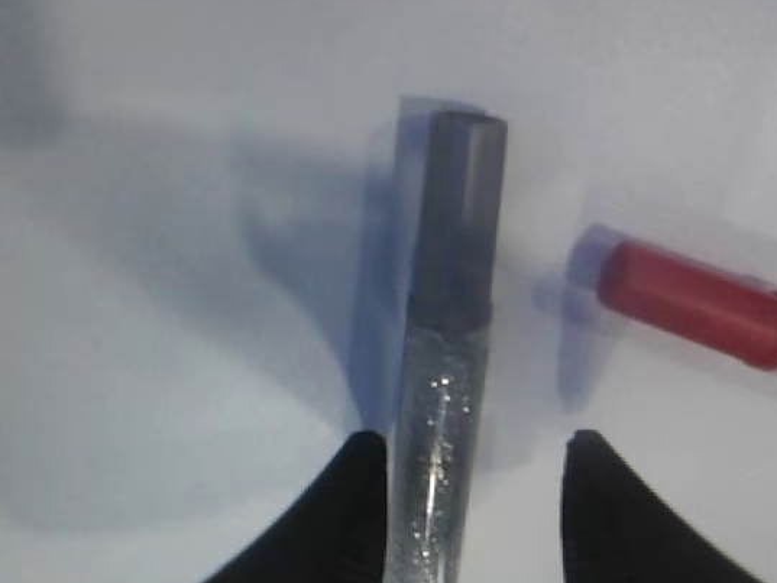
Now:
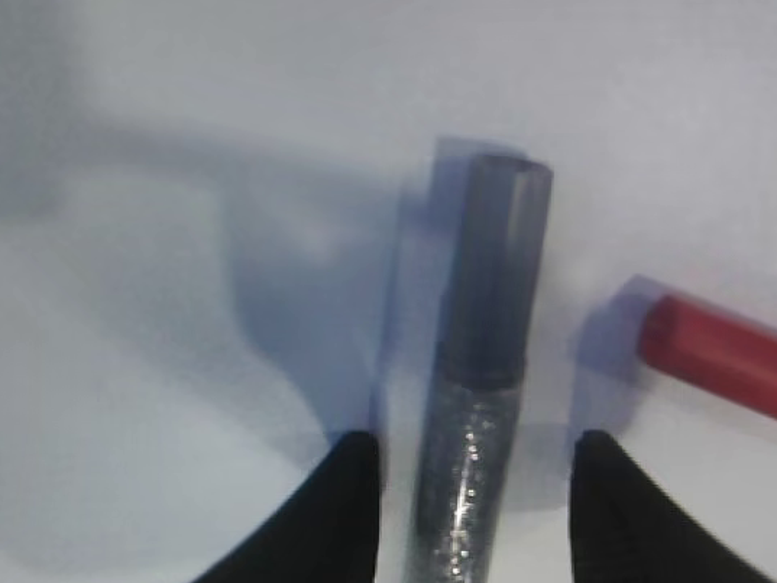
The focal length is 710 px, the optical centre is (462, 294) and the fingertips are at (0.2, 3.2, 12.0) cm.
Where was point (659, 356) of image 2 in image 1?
[617, 299]
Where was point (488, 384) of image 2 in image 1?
[455, 327]
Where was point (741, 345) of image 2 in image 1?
[693, 284]
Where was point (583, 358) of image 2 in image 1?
[549, 304]
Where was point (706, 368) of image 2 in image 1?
[663, 308]
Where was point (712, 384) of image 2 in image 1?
[669, 323]
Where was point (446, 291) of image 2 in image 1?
[414, 244]
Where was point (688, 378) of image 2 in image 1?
[646, 318]
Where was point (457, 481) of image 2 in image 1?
[431, 434]
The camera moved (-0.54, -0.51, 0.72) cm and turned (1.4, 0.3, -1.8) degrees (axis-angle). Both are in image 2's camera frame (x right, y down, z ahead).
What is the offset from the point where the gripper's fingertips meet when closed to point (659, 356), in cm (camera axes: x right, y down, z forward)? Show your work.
Match in image 1: (617, 299)
Lens distortion: small
Without the rotation = (617, 299) rotated by (-1.4, -0.3, 1.8) degrees = (613, 321)
Parallax in x = 613 - 659 = -46 px
Pixels from centre = 613 - 462 = 151 px
Depth = (focal length * move right - pixels from centre * move ahead) / parallax = (710 * (-0.54) - 151 * 0.72) / (-46) = (-383.4 - 108.72) / (-46) = -492.12 / (-46) = 10.7 cm
Right of the camera = (x - centre x) * depth / focal length = (659 - 462) * 10.7 / 710 = 3.0 cm
Down from the camera = (y - centre y) * depth / focal length = (356 - 294) * 10.7 / 710 = 0.9 cm
Offset = (right, down, depth) - fingertips = (3.0, 0.9, 10.7) - (0.2, 3.2, 12.0) = (2.8, -2.3, -1.3) cm
Between the fingers? no
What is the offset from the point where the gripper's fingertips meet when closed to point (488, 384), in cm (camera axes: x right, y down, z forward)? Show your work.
Match in image 1: (455, 327)
Lens distortion: small
Without the rotation = (455, 327) rotated by (-1.4, -0.3, 1.8) degrees = (450, 344)
Parallax in y = 344 - 384 = -40 px
Pixels from centre = 344 - 294 = 50 px
Depth = (focal length * move down - pixels from centre * move ahead) / parallax = (710 * (-0.51) - 50 * 0.72) / (-40) = (-362.1 - 36) / (-40) = -398.1 / (-40) = 10.0 cm
Right of the camera = (x - centre x) * depth / focal length = (488 - 462) * 10.0 / 710 = 0.4 cm
Down from the camera = (y - centre y) * depth / focal length = (384 - 294) * 10.0 / 710 = 1.3 cm
Offset = (right, down, depth) - fingertips = (0.4, 1.3, 10.0) - (0.2, 3.2, 12.0) = (0.2, -1.9, -2.0) cm
Between the fingers? no
